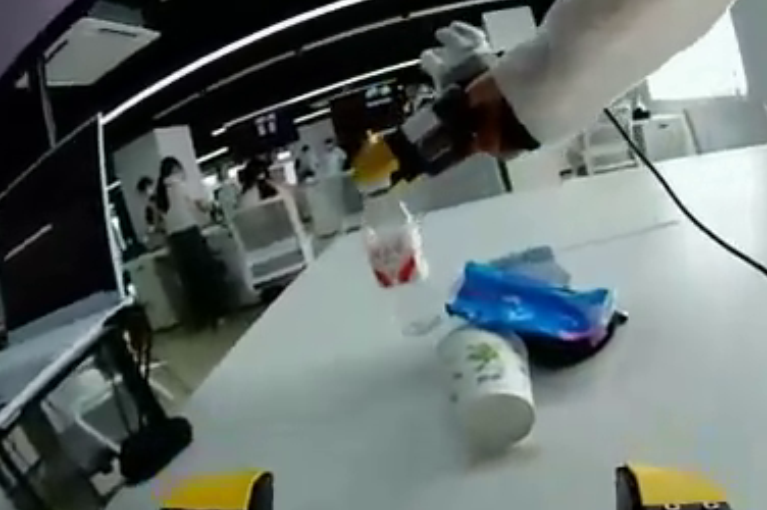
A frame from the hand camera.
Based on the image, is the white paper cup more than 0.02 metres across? yes
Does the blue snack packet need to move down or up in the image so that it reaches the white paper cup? down
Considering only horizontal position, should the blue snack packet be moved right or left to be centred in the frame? left
